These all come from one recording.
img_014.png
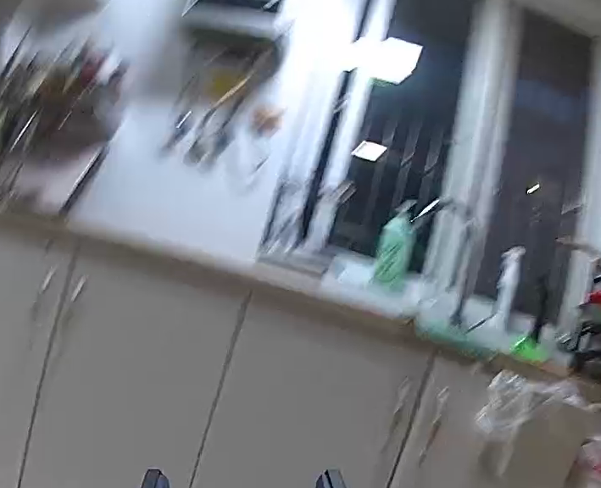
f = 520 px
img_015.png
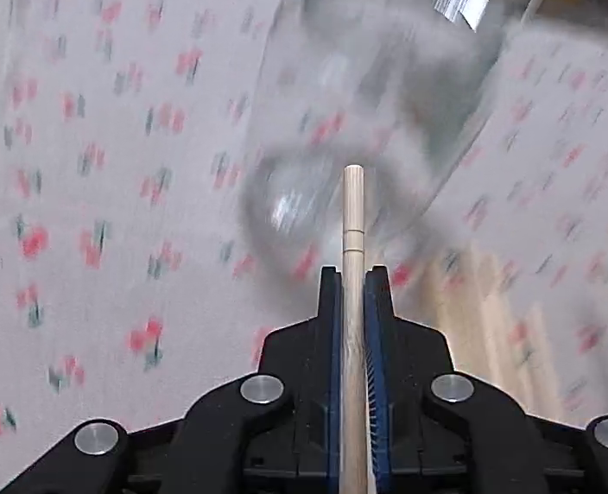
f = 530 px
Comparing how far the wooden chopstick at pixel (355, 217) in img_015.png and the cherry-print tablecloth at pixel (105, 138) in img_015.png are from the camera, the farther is the cherry-print tablecloth.
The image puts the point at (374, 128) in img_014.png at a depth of 1.8m.
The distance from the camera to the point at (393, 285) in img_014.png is 1.6m.
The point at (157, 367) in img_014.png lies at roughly 1.0m from the camera.
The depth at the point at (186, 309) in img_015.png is 0.2m.
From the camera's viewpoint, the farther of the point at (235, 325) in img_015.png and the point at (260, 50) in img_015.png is the point at (260, 50) in img_015.png.
